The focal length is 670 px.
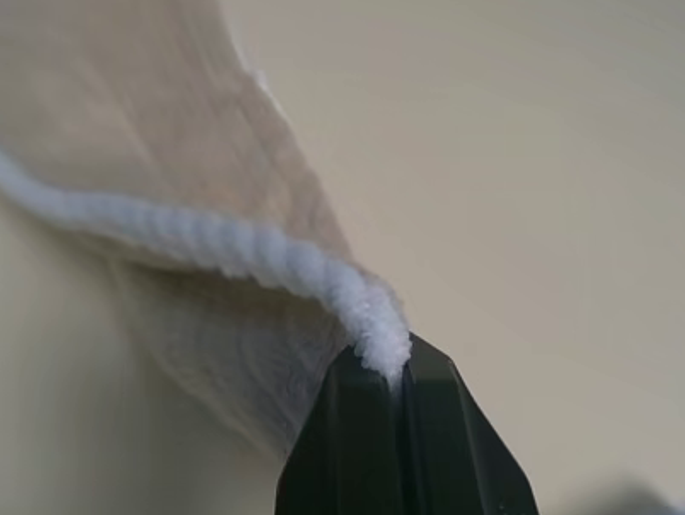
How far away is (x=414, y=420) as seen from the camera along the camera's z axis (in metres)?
0.095

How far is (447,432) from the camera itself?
3.66 inches

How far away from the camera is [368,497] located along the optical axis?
8.3 centimetres

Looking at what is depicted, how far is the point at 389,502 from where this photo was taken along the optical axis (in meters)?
0.082

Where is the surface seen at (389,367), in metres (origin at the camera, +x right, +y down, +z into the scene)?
(0.008, 0.018, 0.107)

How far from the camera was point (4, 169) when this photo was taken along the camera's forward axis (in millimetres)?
227

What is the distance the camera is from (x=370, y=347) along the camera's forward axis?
111mm

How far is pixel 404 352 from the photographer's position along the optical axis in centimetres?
11.1

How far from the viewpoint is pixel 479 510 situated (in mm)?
80

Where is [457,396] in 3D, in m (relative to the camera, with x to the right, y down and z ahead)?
(0.017, 0.021, 0.100)

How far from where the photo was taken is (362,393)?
100 mm
